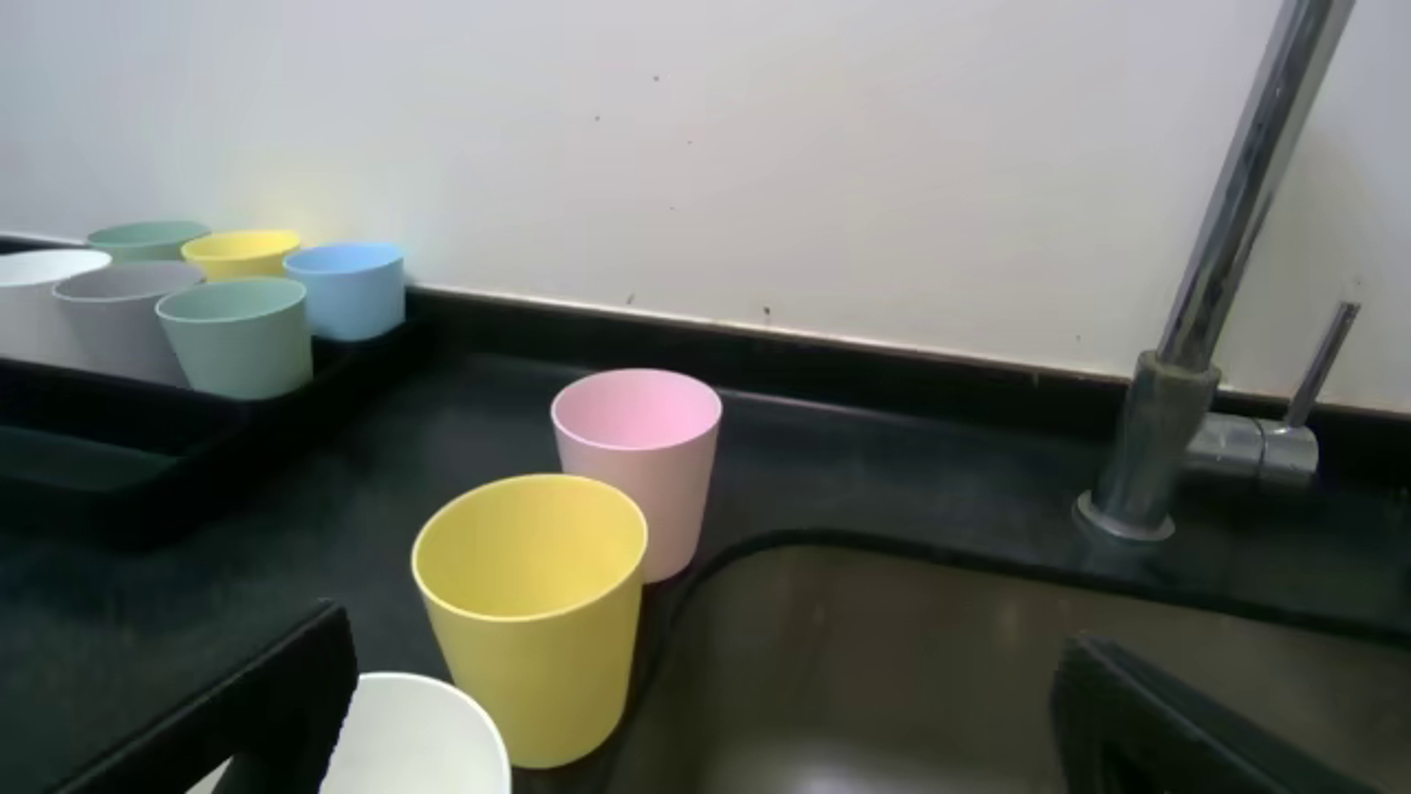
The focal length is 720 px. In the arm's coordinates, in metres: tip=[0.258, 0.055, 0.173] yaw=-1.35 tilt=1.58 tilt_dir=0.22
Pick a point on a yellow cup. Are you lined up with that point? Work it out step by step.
Yellow cup: pixel (525, 552)
Going straight down, the gripper lands: below the picture
Offset right in the picture: about -0.071 m
Offset up in the picture: about 0.148 m
Picture right, in the arm's axes = (cos(yaw), sin(yaw)) = (cos(-1.35), sin(-1.35)) = (0.219, -0.976)
Picture up, in the arm's axes = (-sin(yaw), cos(yaw)) = (0.976, 0.219)
Move = offset right * picture right + offset up * picture up = -0.071 * (0.219, -0.976) + 0.148 * (0.976, 0.219) = (0.129, 0.102) m
Goal = tip + move = (0.258, 0.055) + (0.129, 0.102) = (0.387, 0.157) m
Distance to move = sqrt(0.129^2 + 0.102^2) = 0.164 m
Lined up (within 0.02 m)? 0.164 >= 0.02, so no
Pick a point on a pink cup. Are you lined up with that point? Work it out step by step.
Pink cup: pixel (633, 415)
Going straight down, the gripper lands: below the picture
Offset right in the picture: about -0.038 m
Offset up in the picture: about 0.243 m
Picture right, in the arm's axes = (cos(yaw), sin(yaw)) = (cos(-1.35), sin(-1.35)) = (0.219, -0.976)
Picture up, in the arm's axes = (-sin(yaw), cos(yaw)) = (0.976, 0.219)
Move = offset right * picture right + offset up * picture up = -0.038 * (0.219, -0.976) + 0.243 * (0.976, 0.219) = (0.229, 0.090) m
Goal = tip + move = (0.258, 0.055) + (0.229, 0.090) = (0.487, 0.145) m
Distance to move = sqrt(0.229^2 + 0.090^2) = 0.246 m
Lined up (within 0.02 m)? 0.246 >= 0.02, so no
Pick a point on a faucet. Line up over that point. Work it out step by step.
Faucet: pixel (1173, 437)
Going straight down, the gripper lands: below the picture
Offset right in the picture: about 0.229 m
Offset up in the picture: about 0.234 m
Picture right, in the arm's axes = (cos(yaw), sin(yaw)) = (cos(-1.35), sin(-1.35)) = (0.219, -0.976)
Picture up, in the arm's axes = (-sin(yaw), cos(yaw)) = (0.976, 0.219)
Move = offset right * picture right + offset up * picture up = 0.229 * (0.219, -0.976) + 0.234 * (0.976, 0.219) = (0.279, -0.172) m
Goal = tip + move = (0.258, 0.055) + (0.279, -0.172) = (0.537, -0.117) m
Distance to move = sqrt(0.279^2 + (-0.172)^2) = 0.328 m
Lined up already (within 0.02 m)? 0.328 >= 0.02, so no
